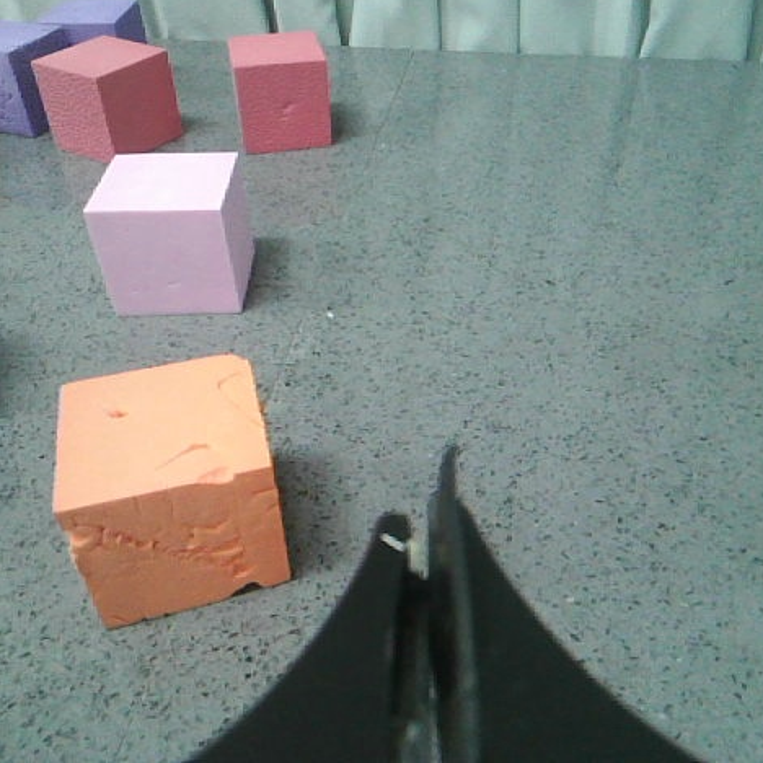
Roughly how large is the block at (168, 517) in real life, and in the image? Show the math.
True size: about 8.2 cm
Endpoints: (139, 370), (187, 609)
Apparent size = sqrt((187 - 139)^2 + (609 - 370)^2) = 244 px
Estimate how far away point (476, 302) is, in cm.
41.4
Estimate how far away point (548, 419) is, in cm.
34.5
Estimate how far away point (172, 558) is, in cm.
25.6
